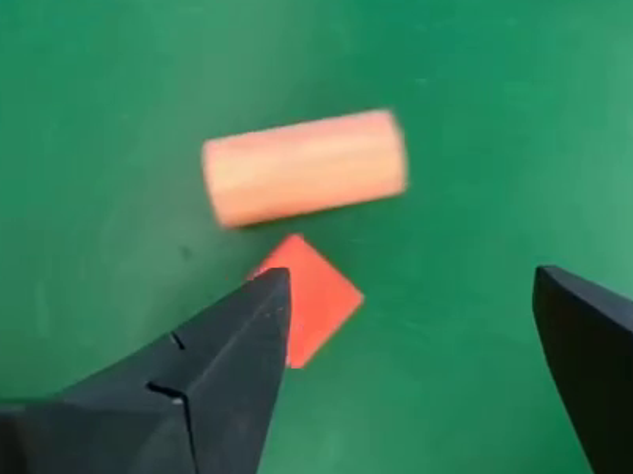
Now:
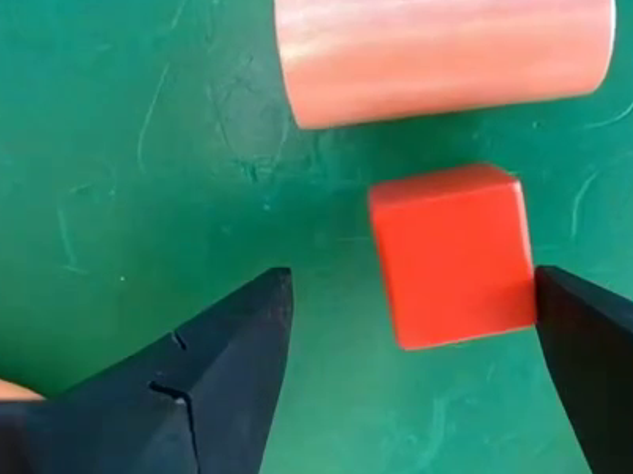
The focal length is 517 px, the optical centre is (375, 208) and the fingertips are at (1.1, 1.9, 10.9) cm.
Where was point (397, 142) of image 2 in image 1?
[282, 231]
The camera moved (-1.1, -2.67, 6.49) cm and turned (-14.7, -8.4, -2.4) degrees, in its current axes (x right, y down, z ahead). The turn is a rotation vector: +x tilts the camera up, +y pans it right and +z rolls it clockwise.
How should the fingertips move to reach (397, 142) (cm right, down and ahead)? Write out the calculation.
In image 1: (282, 231)
Lens distortion: small
With the camera's turn undone = (282, 231) rotated by (14.7, 8.4, 2.4) degrees = (360, 95)
Parallax in y = 95 - 142 = -47 px
Pixels from centre = 95 - 208 = -113 px
Depth = (focal length · move down - pixels from centre · move ahead) / parallax = (517 · (-2.67) - (-113) · 6.49) / (-47) = (-1380.39 - (-733.37)) / (-47) = -647.02 / (-47) = 13.8 cm
Right of the camera = (x - centre x) · depth / focal length = (397 - 375) · 13.8 / 517 = 0.6 cm
Down from the camera = (y - centre y) · depth / focal length = (142 - 208) · 13.8 / 517 = -1.8 cm
From the fingertips = (right, down, depth) - fingertips = (0.6, -1.8, 13.8) - (1.1, 1.9, 10.9) = (-0.5, -3.7, 2.9) cm
Between the fingers? no
